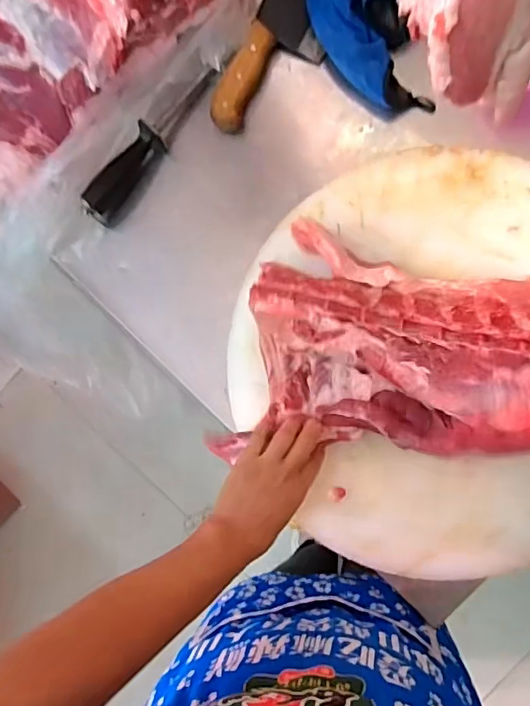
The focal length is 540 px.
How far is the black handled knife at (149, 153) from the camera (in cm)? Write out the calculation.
Edge pixels: (208, 68), (98, 222)
Physical size across the view ~ 23.7 cm
Apparent size = sqrt((208 - 98)**2 + (222 - 68)**2) = 189 px
Depth = focal length * physical size / apparent size = 540 * 23.7 / 189 = 67.7 cm
